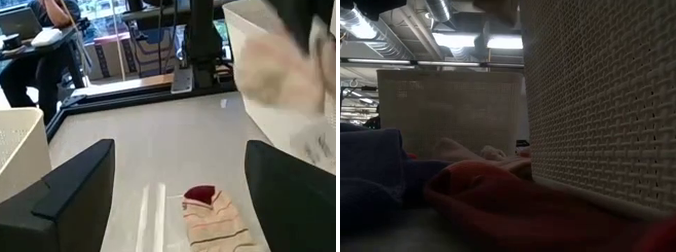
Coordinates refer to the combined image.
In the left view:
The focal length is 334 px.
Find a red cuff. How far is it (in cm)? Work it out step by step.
Location: (200, 193)
Edge pixels: (189, 189), (213, 196)
Apparent size = √((213 − 189)² + (196 − 189)²) = 25 px
Actual size ≈ 3.4 cm
Distance = focal length × actual size ÷ apparent size = 334 × 3.4 ÷ 25 = 45.4 cm
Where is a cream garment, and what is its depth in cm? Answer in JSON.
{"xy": [280, 74], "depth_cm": 26.7}
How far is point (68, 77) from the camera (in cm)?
267.4
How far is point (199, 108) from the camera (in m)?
0.73
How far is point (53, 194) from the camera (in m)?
0.07
